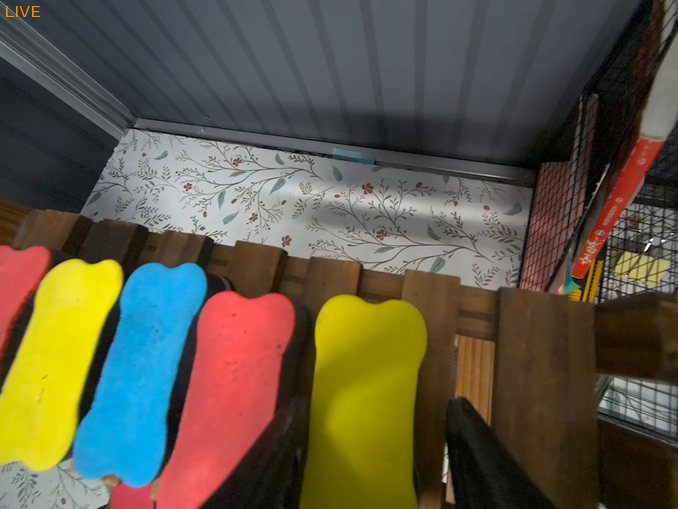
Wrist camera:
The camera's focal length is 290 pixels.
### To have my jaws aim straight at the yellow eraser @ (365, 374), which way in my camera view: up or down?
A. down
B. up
B

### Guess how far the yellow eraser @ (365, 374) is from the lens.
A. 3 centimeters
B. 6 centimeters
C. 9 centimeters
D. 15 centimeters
C

